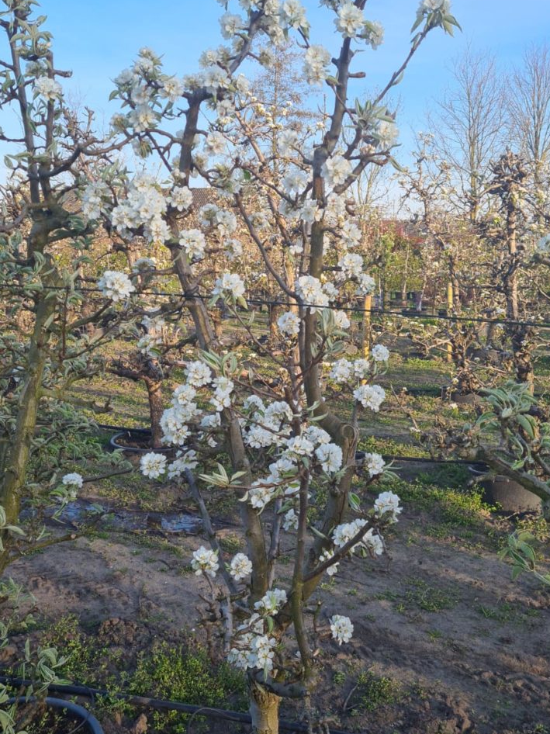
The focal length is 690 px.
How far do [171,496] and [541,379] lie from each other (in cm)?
312

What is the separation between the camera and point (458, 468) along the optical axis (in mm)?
6546

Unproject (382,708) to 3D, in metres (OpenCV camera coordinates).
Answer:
(0.49, 1.55, 3.23)

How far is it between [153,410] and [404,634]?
11.0 feet

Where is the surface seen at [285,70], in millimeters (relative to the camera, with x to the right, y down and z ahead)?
(177, -4848, 11133)

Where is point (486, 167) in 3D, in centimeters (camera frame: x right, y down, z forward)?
(250, -236, 814)

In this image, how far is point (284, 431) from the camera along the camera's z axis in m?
2.01

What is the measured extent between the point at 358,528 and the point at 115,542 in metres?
3.42

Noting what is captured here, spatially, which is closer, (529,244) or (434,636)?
(434,636)

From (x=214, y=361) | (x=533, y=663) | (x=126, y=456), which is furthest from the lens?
(x=126, y=456)

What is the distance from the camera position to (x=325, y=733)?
7.43ft

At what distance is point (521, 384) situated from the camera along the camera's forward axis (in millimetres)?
2018

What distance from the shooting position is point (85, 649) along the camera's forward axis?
11.7 ft

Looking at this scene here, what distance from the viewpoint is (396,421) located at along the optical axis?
8.59 metres

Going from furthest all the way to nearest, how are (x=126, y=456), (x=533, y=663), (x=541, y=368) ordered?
(x=541, y=368) → (x=126, y=456) → (x=533, y=663)

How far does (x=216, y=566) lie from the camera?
2062mm

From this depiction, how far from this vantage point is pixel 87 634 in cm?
377

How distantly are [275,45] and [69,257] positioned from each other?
860cm

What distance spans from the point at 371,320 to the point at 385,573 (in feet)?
26.7

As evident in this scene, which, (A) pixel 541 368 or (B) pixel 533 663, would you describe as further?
(A) pixel 541 368

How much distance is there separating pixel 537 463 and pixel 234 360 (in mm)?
953

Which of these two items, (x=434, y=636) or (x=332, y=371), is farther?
(x=434, y=636)

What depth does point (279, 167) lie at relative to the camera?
7.64 metres
